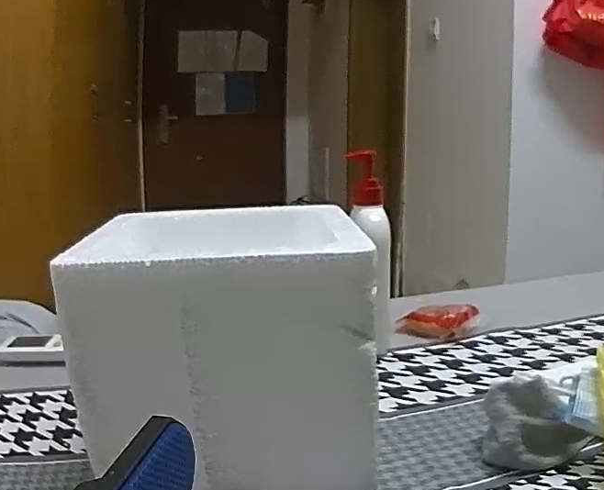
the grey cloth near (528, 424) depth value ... 0.334 m
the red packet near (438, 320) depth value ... 0.583 m
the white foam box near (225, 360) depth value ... 0.296 m
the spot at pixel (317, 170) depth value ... 3.799 m
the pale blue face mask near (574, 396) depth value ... 0.336 m
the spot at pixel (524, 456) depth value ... 0.332 m
